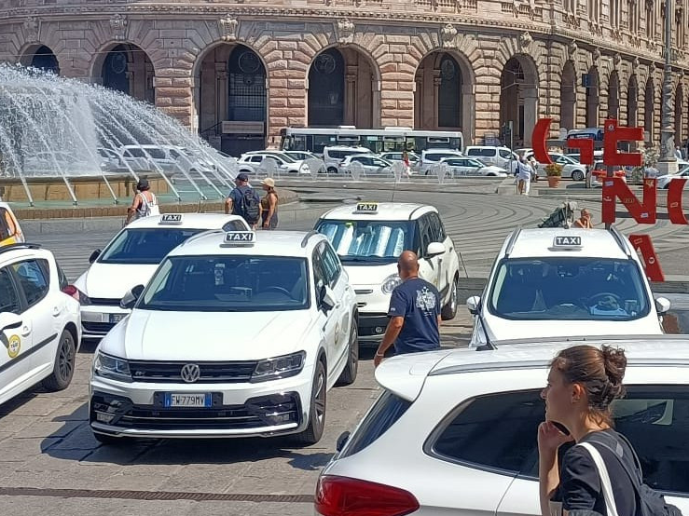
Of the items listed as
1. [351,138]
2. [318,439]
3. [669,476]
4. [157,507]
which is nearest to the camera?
[669,476]

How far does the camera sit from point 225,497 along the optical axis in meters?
9.13

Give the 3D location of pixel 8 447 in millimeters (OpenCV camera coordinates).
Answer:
(-2660, 1514, 10848)

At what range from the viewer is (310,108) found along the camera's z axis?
6316 centimetres

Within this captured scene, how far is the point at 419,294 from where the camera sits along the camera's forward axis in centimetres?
1058

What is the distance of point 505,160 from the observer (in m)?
54.3

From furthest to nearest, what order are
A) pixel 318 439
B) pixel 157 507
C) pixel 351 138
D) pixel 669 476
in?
pixel 351 138
pixel 318 439
pixel 157 507
pixel 669 476

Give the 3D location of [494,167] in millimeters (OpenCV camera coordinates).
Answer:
(6335, -3838, 52786)

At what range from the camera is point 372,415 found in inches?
207

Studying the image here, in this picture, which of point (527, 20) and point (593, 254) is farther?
point (527, 20)

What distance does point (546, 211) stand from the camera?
37408 mm

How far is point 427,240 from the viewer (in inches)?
649

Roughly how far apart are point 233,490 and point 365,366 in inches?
208

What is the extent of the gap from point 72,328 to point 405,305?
420 cm

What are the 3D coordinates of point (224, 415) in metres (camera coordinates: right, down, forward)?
(-0.89, 1.20, 9.97)

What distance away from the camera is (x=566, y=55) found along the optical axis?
66.2 meters

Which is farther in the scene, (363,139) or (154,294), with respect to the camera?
(363,139)

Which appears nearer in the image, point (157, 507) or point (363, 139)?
point (157, 507)

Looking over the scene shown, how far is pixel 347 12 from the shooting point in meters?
58.8

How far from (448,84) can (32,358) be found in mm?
54939

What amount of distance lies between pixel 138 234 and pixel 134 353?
596 centimetres

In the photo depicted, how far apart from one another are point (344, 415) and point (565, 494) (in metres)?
8.26

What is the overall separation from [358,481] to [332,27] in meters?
55.6
